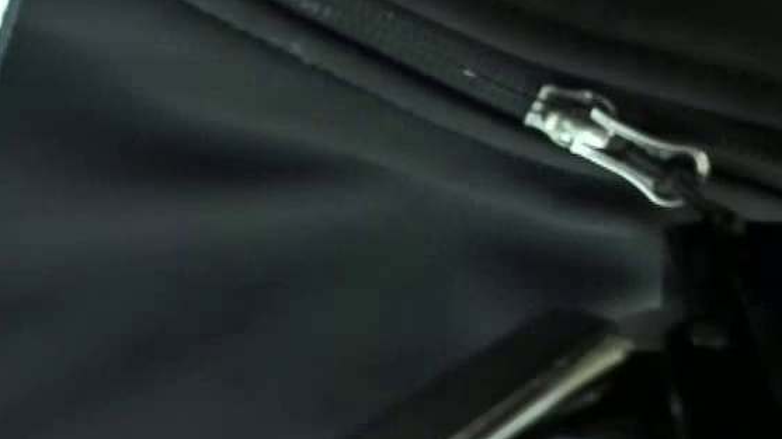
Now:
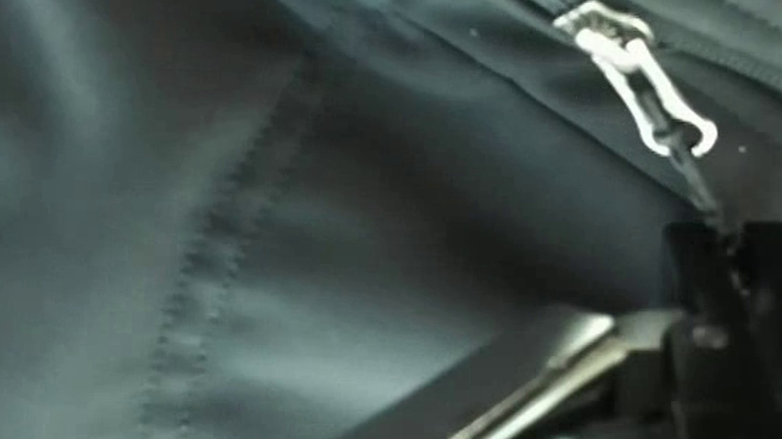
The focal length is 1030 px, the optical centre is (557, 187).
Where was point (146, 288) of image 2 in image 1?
out of view
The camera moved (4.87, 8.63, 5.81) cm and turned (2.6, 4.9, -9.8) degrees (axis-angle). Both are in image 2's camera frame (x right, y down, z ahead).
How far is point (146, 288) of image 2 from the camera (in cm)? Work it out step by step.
Match in image 1: out of view, so can't triangulate
Depth ~ 16.2 cm
